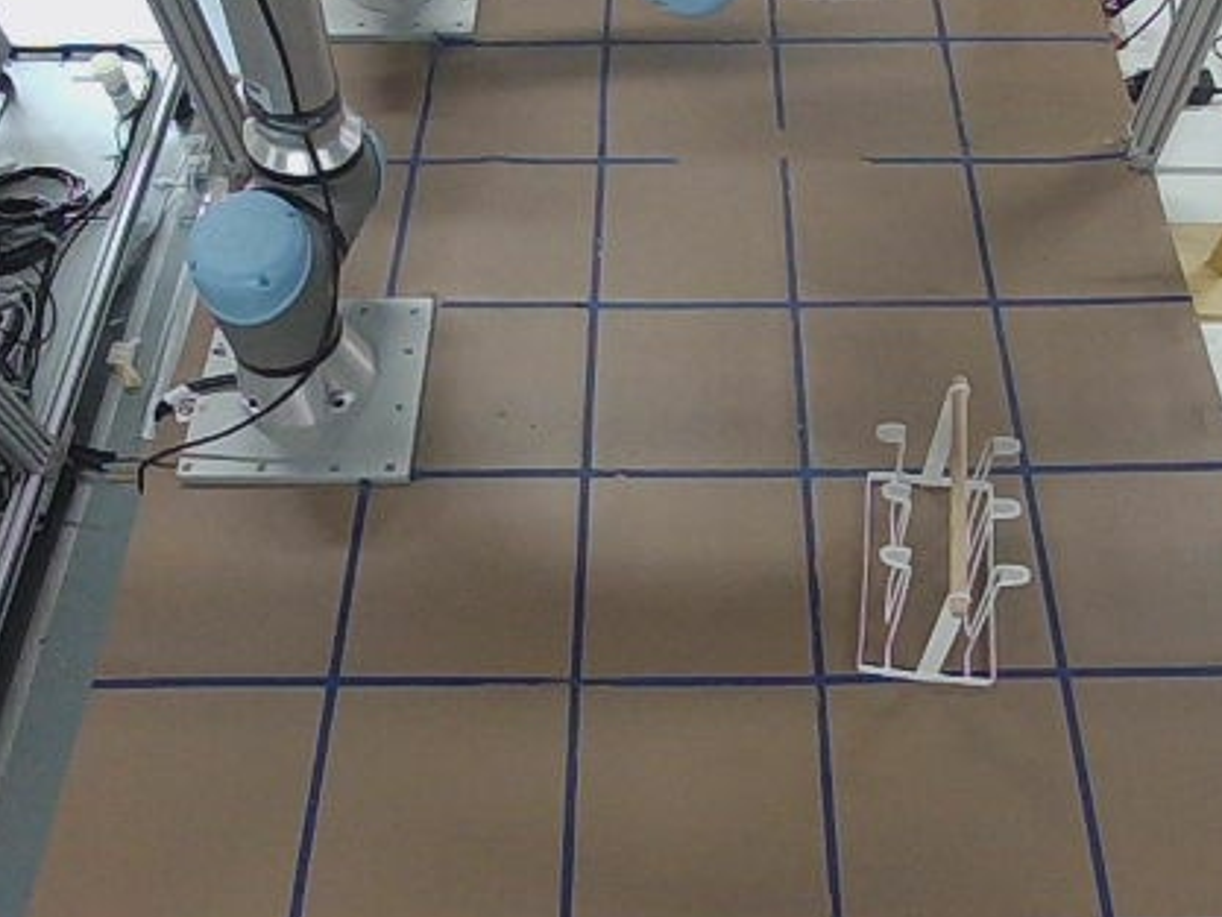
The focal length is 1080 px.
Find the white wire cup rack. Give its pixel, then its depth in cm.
(924, 587), 110.5 cm
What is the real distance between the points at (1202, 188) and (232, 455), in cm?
131.0
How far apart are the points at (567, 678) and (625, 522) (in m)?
0.184
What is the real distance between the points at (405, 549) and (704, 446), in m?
0.340
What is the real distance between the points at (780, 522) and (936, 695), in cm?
24.2
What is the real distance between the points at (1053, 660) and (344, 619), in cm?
71.1
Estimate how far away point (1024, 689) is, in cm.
105.4
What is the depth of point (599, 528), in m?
1.149
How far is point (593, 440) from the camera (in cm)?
120.3
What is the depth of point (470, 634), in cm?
109.0
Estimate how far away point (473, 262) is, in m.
1.332
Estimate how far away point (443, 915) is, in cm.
95.4
